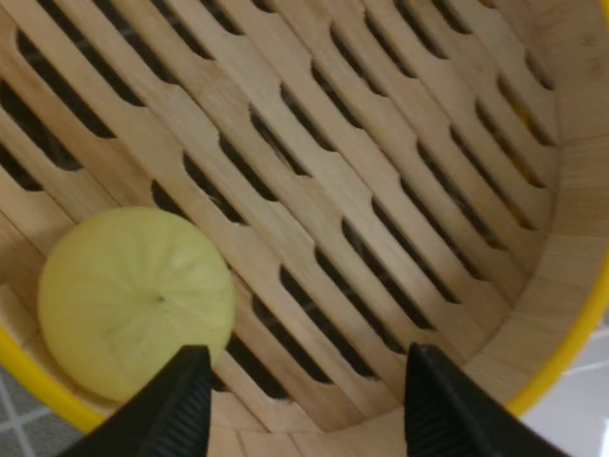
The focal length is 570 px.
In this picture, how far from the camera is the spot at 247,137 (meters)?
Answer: 0.199
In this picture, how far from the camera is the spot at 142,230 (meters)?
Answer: 0.162
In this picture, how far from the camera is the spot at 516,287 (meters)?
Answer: 0.217
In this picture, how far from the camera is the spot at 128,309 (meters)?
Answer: 0.154
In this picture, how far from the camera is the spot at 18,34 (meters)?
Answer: 0.181
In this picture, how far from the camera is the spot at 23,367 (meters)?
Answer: 0.145
